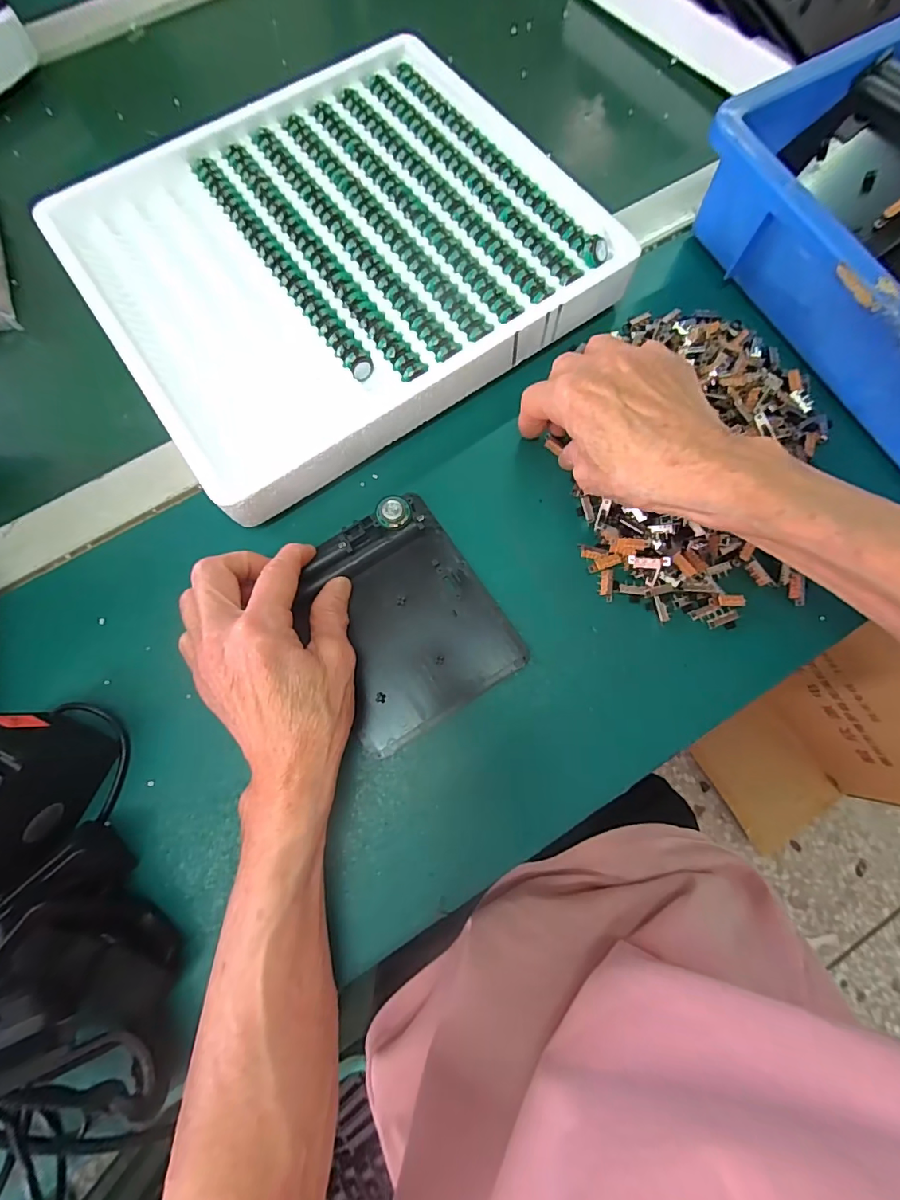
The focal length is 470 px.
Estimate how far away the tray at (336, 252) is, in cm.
31.7
